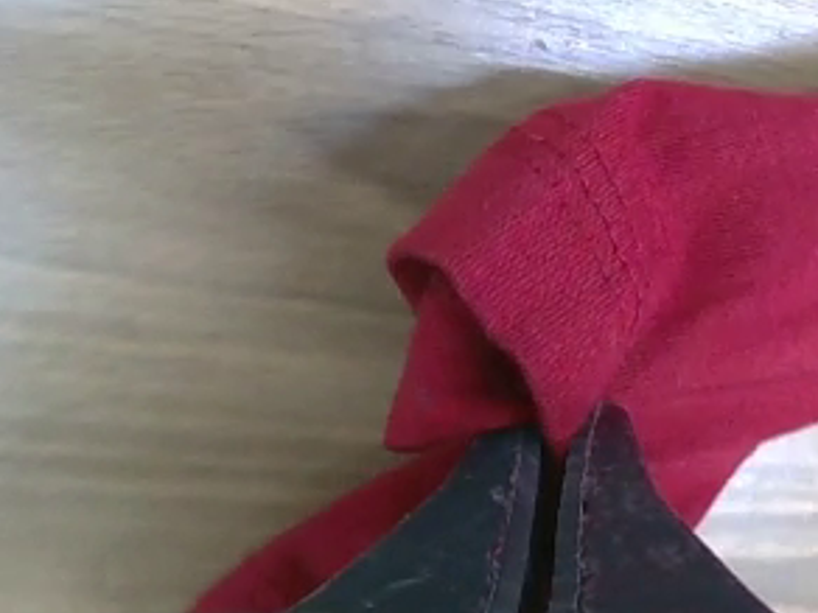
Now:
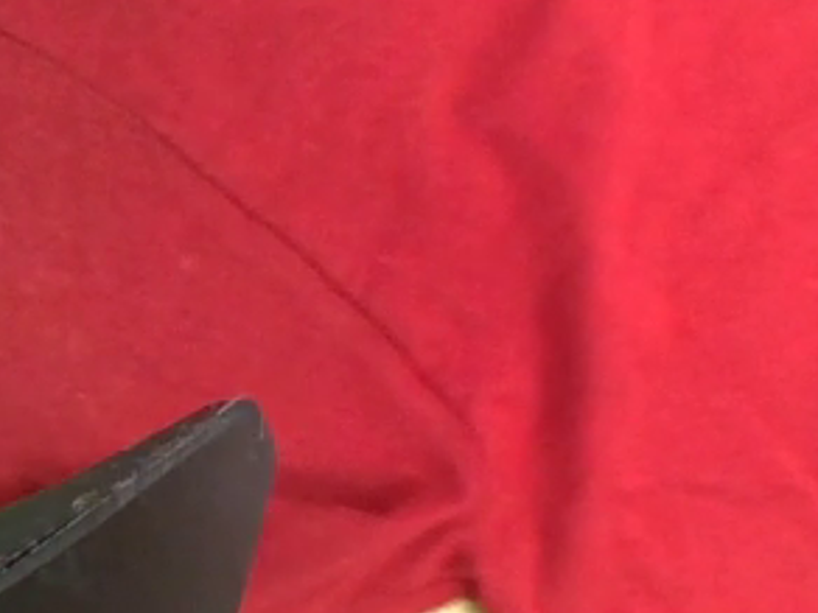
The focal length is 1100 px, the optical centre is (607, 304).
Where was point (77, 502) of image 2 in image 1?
on the gripper
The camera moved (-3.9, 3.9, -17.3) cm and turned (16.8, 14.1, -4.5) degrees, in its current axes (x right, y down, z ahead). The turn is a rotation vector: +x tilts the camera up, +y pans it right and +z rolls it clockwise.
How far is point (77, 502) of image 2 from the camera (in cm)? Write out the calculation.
In image 1: it moves with the camera, so can't triangulate
Depth by eye ≈ 10.5 cm
